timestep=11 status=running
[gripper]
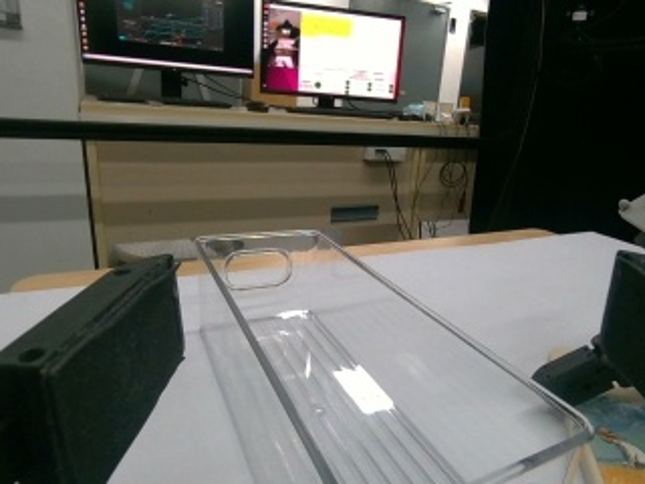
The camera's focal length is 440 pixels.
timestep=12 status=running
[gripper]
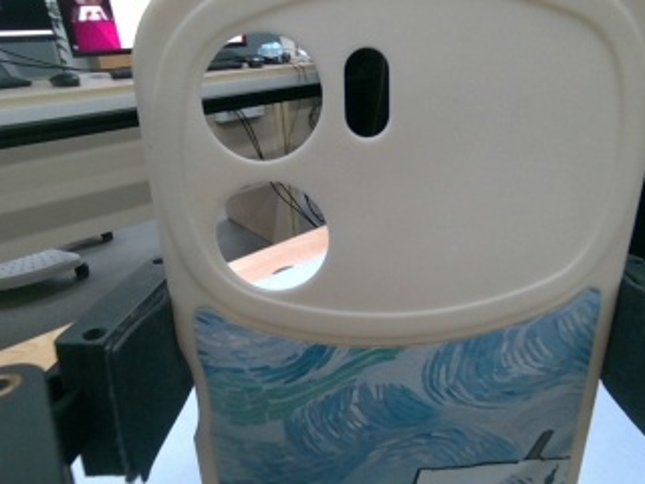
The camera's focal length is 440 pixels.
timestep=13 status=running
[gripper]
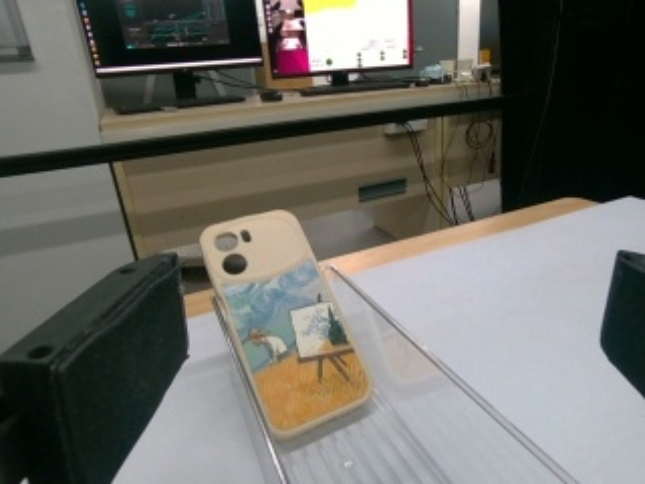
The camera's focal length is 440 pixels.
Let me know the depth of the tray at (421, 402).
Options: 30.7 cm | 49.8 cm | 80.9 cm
30.7 cm
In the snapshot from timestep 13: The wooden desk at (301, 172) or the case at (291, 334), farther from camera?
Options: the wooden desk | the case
the wooden desk
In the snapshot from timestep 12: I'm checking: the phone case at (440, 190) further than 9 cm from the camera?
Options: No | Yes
No
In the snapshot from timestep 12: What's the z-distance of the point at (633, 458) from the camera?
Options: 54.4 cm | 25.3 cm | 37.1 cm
25.3 cm
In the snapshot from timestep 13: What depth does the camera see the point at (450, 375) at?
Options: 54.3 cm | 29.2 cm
29.2 cm
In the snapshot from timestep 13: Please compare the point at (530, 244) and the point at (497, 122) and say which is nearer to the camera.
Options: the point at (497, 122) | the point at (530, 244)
the point at (530, 244)
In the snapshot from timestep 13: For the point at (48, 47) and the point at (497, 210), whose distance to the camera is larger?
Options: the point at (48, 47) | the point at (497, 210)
the point at (497, 210)
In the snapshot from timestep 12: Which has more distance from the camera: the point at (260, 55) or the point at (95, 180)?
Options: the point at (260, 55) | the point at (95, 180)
the point at (260, 55)
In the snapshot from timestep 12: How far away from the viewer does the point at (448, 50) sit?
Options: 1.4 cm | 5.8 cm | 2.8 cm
5.8 cm
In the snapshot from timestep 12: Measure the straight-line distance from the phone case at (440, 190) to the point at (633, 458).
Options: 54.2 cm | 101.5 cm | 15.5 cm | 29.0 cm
29.0 cm
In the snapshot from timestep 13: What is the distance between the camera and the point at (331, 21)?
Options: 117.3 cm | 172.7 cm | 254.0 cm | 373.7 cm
172.7 cm
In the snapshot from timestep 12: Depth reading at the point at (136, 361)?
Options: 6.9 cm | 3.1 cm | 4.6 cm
6.9 cm
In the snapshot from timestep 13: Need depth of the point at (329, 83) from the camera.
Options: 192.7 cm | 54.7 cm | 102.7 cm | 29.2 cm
192.7 cm
